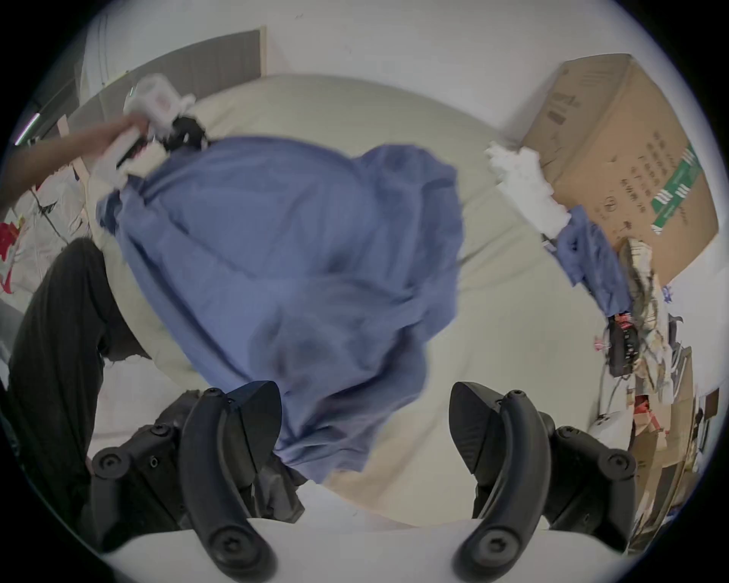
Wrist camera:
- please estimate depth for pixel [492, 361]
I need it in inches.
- 7.6 inches.
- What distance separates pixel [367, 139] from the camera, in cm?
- 33.9 centimetres.
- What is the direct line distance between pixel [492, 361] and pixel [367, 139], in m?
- 0.406 metres.
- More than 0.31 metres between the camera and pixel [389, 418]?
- No.
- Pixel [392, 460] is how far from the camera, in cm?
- 14.5 centimetres.
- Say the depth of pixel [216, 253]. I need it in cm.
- 19.7 centimetres.
